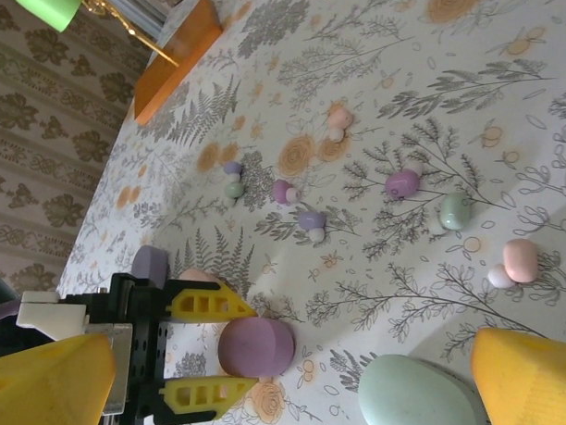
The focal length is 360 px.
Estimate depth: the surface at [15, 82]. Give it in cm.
65.5 centimeters

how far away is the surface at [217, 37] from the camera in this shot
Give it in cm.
54.1 centimeters

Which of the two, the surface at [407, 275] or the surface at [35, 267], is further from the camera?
The surface at [35, 267]

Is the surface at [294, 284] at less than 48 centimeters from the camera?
Yes

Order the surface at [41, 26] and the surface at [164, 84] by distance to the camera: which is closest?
The surface at [164, 84]

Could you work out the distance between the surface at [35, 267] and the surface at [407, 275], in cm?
71.7 centimeters

